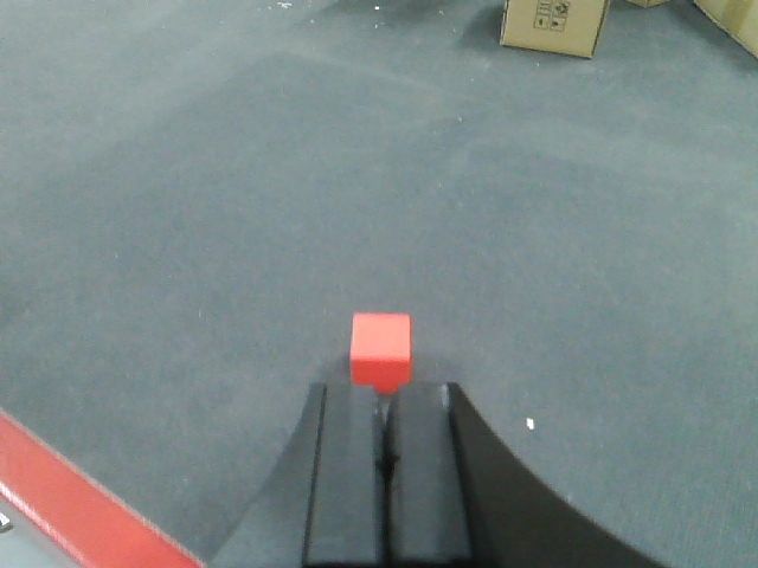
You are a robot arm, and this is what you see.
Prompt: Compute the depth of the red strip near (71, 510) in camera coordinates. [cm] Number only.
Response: 30.9

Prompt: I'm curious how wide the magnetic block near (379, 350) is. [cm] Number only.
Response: 3.6

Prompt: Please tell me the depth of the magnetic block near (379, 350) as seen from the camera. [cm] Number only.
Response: 34.7

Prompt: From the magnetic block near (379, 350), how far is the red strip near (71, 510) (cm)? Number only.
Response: 18.3

